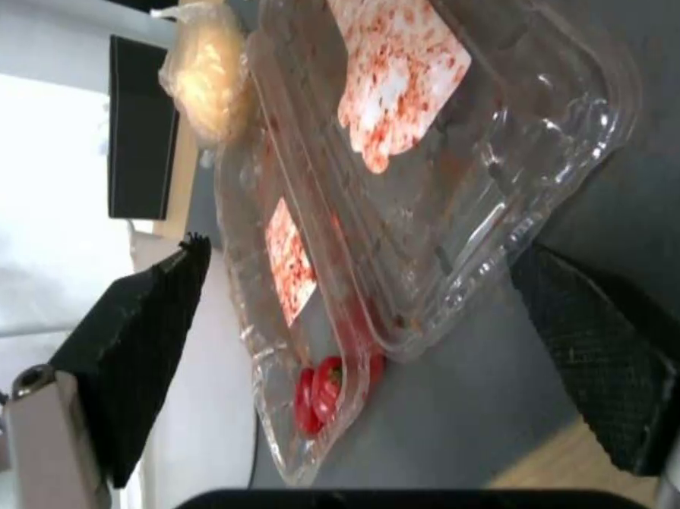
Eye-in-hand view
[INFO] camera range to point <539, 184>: 4.8 inches
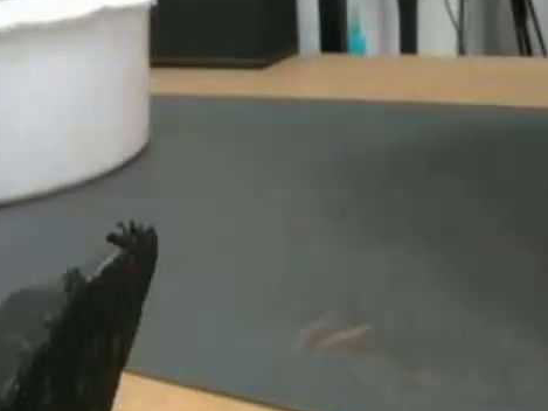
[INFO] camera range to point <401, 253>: 12.2 inches
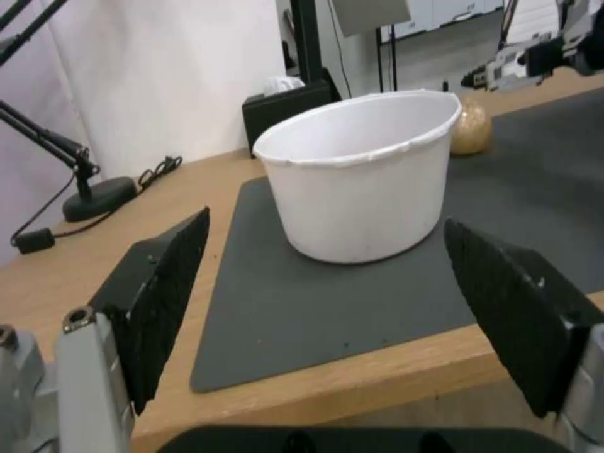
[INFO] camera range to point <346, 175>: 10.1 inches
